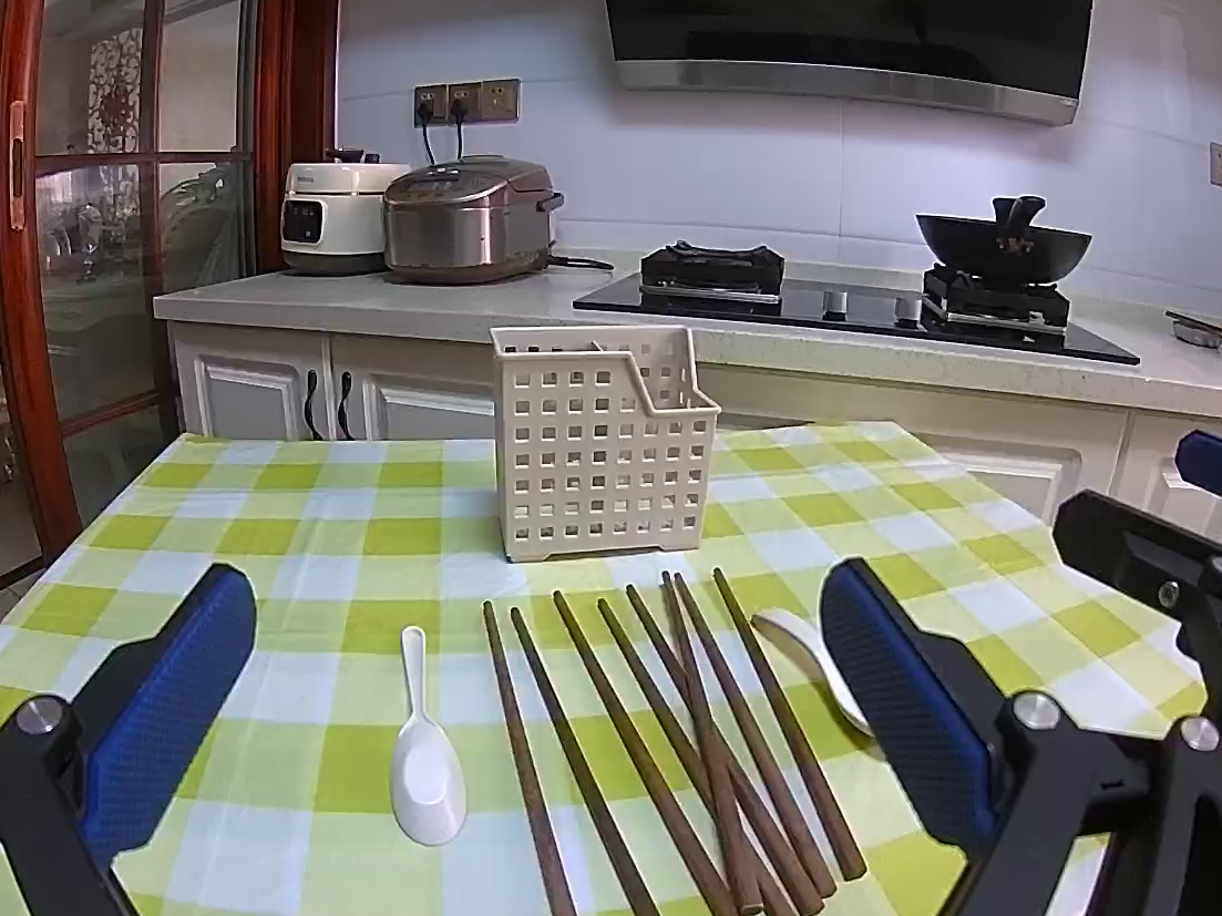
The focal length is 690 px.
Prompt: what move in the camera's directions, left/right, up/down and forward/back, gets the white spoon at column 428, row 785 to where the wok at column 999, row 250 is?
Response: right 687 millimeters, up 347 millimeters, forward 540 millimeters

Prompt: Which direction in the image, down or up, should the wok be moved toward the cream perforated basket at column 606, row 421?
Response: down

Prompt: The cream perforated basket at column 606, row 421 is fixed. To meet it, should the wok go farther from the camera or closer to the camera? Reply with one of those two words.
Response: closer

